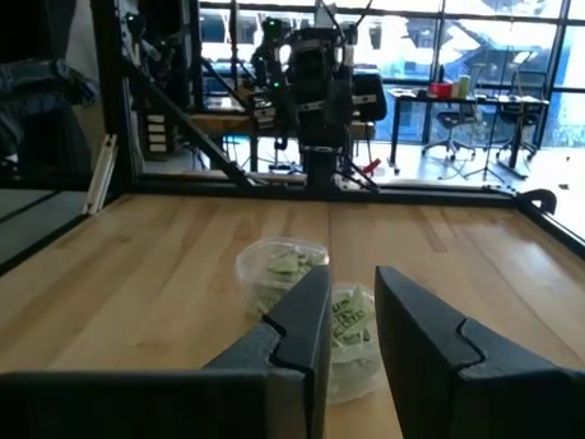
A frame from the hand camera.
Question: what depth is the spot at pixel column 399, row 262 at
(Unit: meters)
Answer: ~0.536 meters.

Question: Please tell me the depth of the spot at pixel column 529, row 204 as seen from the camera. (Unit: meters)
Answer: ~0.714 meters.

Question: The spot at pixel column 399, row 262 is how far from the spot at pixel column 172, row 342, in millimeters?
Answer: ~298 millimeters.

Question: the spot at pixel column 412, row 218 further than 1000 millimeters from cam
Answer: No.

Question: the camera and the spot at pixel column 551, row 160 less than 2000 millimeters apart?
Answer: No.

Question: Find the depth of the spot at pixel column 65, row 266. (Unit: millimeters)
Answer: ~513 millimeters.

